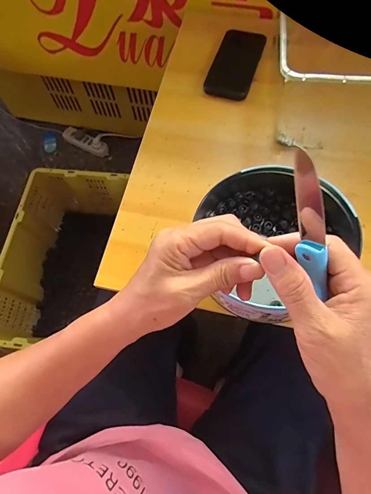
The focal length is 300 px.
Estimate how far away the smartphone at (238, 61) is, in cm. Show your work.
Edges: (247, 31), (223, 98)
Actual span across the view ≈ 13.2 cm
Apparent span = √((247 - 223)² + (98 - 31)²) = 71 px
Distance from the camera = focal length × actual span / apparent span = 300 × 13.2 / 71 = 55.8 cm
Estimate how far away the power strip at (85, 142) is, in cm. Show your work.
Edges: (63, 131), (109, 153)
Actual span across the view ≈ 19.5 cm
Apparent span = √((109 - 63)² + (153 - 131)²) = 51 px
Distance from the camera = focal length × actual span / apparent span = 300 × 19.5 / 51 = 114.7 cm
